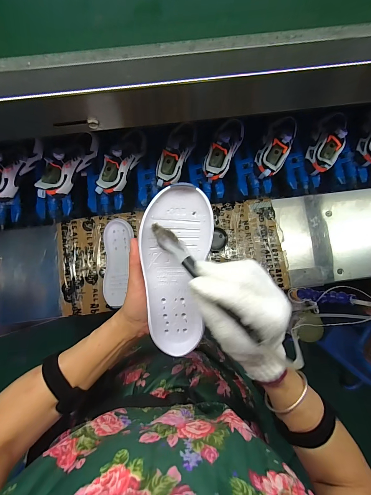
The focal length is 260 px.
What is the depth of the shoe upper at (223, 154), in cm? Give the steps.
Opposite edges: (237, 119), (207, 181)
Actual span: about 18.3 cm
Span in the image = sqrt((237 - 207)^2 + (181 - 119)^2) = 69 px
Depth = focal length * actual span / span in the image = 260 * 18.3 / 69 = 69.0 cm
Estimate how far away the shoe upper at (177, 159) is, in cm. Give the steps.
Opposite edges: (189, 123), (159, 187)
Actual span: about 18.7 cm
Span in the image = sqrt((189 - 159)^2 + (187 - 123)^2) = 71 px
Depth = focal length * actual span / span in the image = 260 * 18.7 / 71 = 68.5 cm
